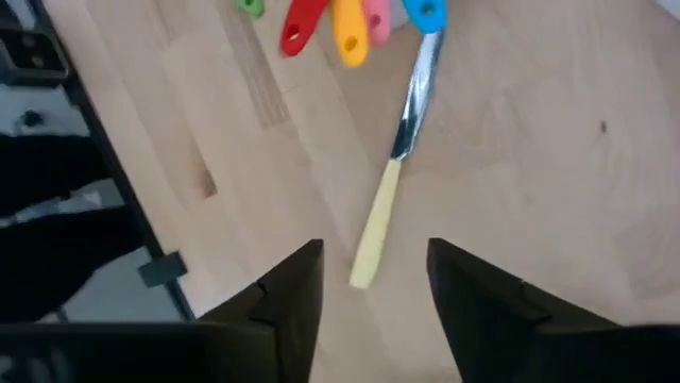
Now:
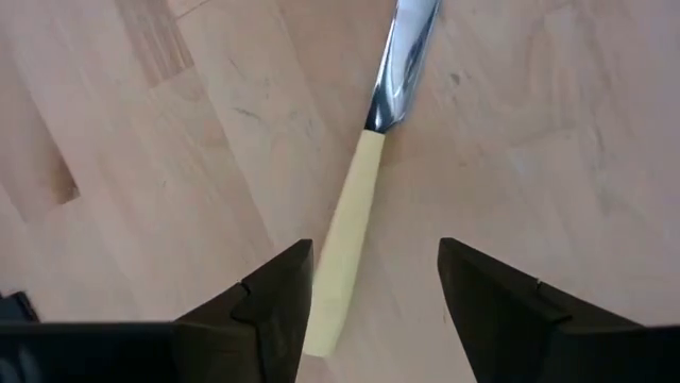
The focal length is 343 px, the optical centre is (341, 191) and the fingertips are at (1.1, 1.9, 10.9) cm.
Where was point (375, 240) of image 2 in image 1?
[396, 223]
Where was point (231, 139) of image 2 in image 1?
[311, 161]
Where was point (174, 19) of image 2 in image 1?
[281, 94]
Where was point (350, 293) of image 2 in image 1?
[379, 253]
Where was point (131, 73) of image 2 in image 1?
[252, 122]
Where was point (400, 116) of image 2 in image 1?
[410, 151]
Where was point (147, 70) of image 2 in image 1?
[262, 121]
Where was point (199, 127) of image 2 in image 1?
[292, 153]
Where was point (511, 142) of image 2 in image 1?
[472, 166]
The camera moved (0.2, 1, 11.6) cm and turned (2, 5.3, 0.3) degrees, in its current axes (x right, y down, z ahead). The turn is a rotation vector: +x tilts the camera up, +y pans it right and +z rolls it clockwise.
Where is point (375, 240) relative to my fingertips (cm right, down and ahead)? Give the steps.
Same point in image 1: (396, 223)
Lens distortion: small, but the parallax is too slight for a reliable depth
Estimated depth ≈ 15.6 cm
Right of the camera = (x - centre x) × depth / focal length = (375 - 341) × 15.6 / 343 = 1.5 cm
Down from the camera = (y - centre y) × depth / focal length = (240 - 191) × 15.6 / 343 = 2.2 cm
From the fingertips = (right, down, depth) - fingertips = (1.5, 2.2, 15.6) - (1.1, 1.9, 10.9) = (0.4, 0.3, 4.7) cm
Would the fingertips close on that exact spot? no
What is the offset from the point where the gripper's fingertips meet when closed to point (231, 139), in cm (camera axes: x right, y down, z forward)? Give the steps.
Same point in image 1: (311, 161)
Lens distortion: small
Without the rotation = (311, 161) rotated by (-2, -5.3, -0.3) degrees = (279, 173)
Shift in x = 279 - 231 = 48 px
Pixels from centre = 279 - 341 = -62 px
Depth = (focal length × move right - pixels from centre × move ahead) / shift = (343 × 0.2 - (-62) × 11.6) / 48 = (68.6 - (-719.2)) / 48 = 787.8 / 48 = 16.4 cm
Right of the camera = (x - centre x) × depth / focal length = (231 - 341) × 16.4 / 343 = -5.3 cm
Down from the camera = (y - centre y) × depth / focal length = (139 - 191) × 16.4 / 343 = -2.5 cm
From the fingertips = (right, down, depth) - fingertips = (-5.3, -2.5, 16.4) - (1.1, 1.9, 10.9) = (-6.4, -4.4, 5.5) cm
Would the fingertips close on that exact spot? no
